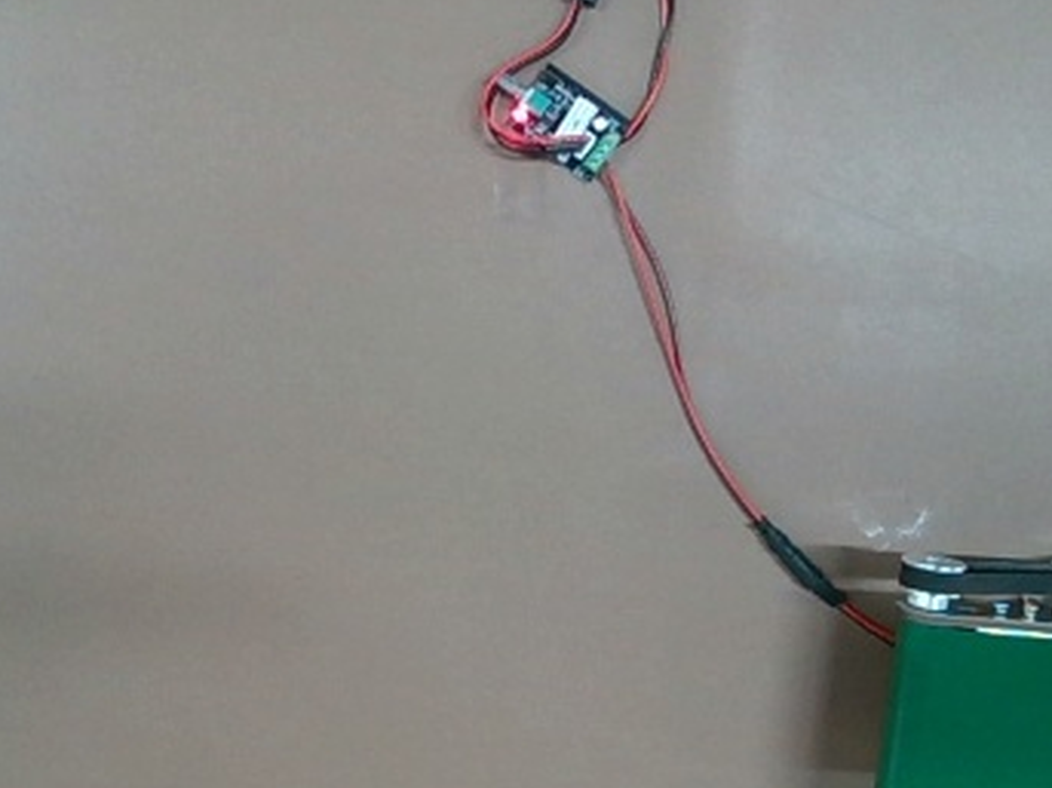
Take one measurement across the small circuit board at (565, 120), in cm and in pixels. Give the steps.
Physical size ~ 5.0 cm
Opposite edges: (524, 91), (612, 154)
Size in the image = sqrt((612 - 524)**2 + (154 - 91)**2) = 108 px
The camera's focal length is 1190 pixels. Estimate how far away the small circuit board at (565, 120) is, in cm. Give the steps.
Depth = focal length * physical size / size in the image = 1190 * 5.0 / 108 = 55.1 cm
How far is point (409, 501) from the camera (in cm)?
59.1
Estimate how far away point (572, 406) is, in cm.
58.7
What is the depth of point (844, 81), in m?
0.569
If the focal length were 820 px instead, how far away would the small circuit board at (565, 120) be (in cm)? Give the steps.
Depth = focal length * physical size / size in the image = 820 * 5.0 / 108 = 38.0 cm
